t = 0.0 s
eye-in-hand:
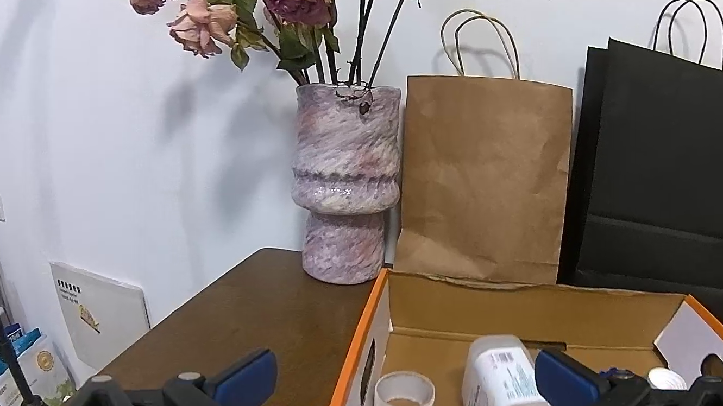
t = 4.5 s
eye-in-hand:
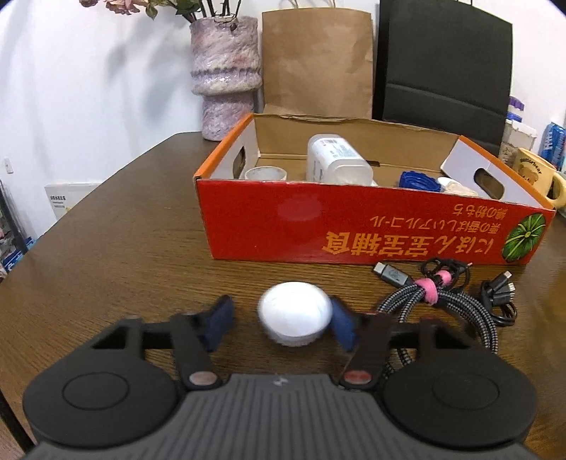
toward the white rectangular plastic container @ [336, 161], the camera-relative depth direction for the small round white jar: farther
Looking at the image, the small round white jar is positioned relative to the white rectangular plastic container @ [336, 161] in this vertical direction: down.
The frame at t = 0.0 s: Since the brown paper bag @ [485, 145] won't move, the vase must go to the right in the image to meet it.
